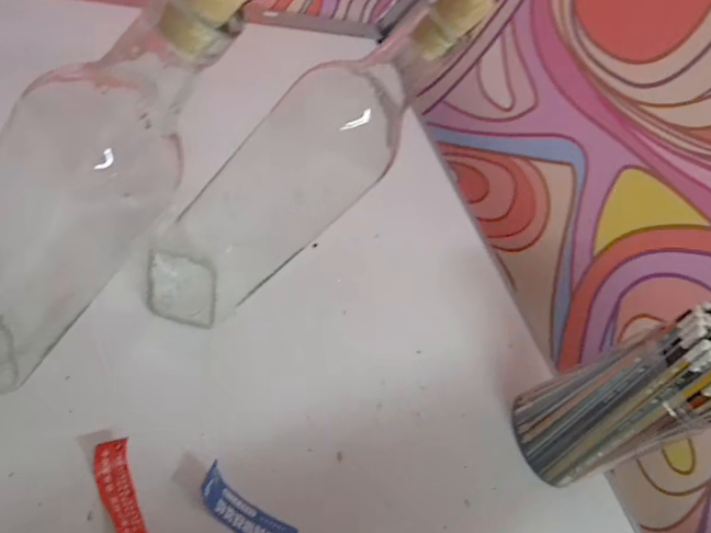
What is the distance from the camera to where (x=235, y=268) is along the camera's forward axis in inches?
18.11

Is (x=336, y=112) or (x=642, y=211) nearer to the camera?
(x=336, y=112)

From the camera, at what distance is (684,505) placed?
77.5 cm

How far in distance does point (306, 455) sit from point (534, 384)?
0.999ft

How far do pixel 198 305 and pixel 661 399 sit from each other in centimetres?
36.0

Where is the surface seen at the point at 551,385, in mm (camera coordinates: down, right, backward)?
(98, 171, -667)

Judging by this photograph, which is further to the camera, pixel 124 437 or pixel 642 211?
pixel 642 211

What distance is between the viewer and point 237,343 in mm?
511

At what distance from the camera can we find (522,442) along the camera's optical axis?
0.668m

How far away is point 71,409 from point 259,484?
12.8 cm

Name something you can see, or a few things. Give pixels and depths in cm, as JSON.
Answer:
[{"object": "loose red strip", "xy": [128, 510], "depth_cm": 40.4}, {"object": "loose blue strip", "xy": [249, 516], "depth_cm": 45.1}]

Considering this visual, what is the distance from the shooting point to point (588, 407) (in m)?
0.627

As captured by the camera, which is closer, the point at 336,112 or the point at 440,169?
the point at 336,112

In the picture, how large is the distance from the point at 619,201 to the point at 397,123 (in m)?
0.476

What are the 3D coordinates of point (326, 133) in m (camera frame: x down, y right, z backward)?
(-0.063, -0.016, -0.371)

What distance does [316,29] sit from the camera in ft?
2.646

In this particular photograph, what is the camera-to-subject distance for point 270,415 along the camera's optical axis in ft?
1.645

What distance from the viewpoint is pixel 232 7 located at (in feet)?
0.727
